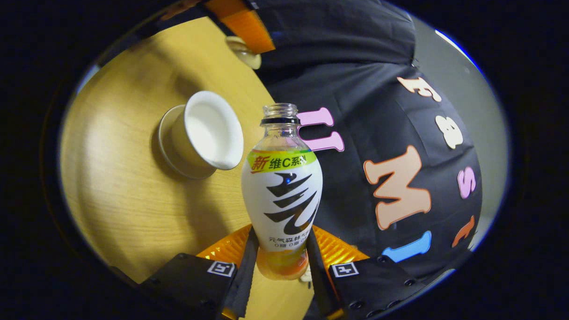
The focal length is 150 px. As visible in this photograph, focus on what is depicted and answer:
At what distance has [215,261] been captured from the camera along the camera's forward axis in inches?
2.53

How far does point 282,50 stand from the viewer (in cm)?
70.4

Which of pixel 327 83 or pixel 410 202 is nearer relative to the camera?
pixel 410 202

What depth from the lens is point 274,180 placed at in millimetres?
85

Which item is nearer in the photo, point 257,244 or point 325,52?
point 257,244

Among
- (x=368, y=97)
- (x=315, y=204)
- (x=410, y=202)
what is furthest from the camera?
(x=368, y=97)

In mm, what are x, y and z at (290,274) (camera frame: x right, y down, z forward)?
(6, 134, 112)

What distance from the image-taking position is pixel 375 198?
1.879 ft

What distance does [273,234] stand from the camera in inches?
3.77

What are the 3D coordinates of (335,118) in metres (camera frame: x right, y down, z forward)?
(0.262, -0.241, 0.711)

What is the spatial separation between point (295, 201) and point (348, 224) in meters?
0.639

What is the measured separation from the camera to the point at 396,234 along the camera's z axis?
45.5 centimetres

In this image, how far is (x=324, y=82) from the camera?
0.716m

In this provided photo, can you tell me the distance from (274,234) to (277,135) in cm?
7.8

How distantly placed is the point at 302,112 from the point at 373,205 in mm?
626

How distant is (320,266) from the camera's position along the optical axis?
0.070m

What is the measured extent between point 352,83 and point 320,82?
183 millimetres
